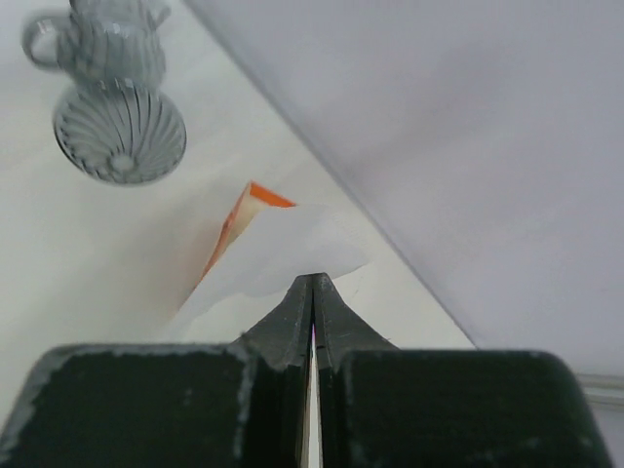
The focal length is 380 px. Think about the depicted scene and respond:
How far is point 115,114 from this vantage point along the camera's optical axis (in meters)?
0.375

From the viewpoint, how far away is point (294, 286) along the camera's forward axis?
12.3 centimetres

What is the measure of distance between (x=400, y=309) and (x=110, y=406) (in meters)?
0.545

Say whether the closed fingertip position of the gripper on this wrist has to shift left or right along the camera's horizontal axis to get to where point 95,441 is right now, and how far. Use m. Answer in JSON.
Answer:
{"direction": "left", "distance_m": 0.016}

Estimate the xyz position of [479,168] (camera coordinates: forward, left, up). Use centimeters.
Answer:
(40.4, -17.3, 7.3)

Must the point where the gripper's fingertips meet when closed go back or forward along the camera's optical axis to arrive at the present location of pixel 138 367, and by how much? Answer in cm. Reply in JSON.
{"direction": "back", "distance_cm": 11.6}

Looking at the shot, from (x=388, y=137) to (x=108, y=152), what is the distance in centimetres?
31.2

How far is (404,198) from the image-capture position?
1.652ft

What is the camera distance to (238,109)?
50.5 cm

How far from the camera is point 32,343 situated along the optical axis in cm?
34.3

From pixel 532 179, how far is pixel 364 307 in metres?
0.259

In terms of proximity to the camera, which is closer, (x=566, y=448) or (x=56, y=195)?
(x=566, y=448)

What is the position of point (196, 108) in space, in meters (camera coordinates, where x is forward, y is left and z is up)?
(0.477, 0.151, 0.161)

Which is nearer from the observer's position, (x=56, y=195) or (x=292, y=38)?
(x=56, y=195)

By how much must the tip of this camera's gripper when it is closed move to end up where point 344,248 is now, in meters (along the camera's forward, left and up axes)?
(0.003, -0.012, 0.012)

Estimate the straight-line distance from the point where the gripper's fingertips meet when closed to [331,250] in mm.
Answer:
14

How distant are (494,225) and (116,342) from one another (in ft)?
1.397

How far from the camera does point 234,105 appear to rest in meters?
0.504

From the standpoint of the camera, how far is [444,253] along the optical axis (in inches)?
20.51

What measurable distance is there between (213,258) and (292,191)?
0.502 ft

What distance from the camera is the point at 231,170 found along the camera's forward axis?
1.572 feet

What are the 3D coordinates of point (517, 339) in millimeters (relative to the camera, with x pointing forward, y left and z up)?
(539, -286, -147)

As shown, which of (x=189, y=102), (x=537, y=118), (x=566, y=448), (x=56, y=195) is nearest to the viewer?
(x=566, y=448)

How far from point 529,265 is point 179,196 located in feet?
1.362

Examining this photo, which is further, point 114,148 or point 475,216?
point 475,216

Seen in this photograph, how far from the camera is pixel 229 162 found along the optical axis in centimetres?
48.0

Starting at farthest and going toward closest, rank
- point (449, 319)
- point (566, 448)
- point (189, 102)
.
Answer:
point (449, 319)
point (189, 102)
point (566, 448)
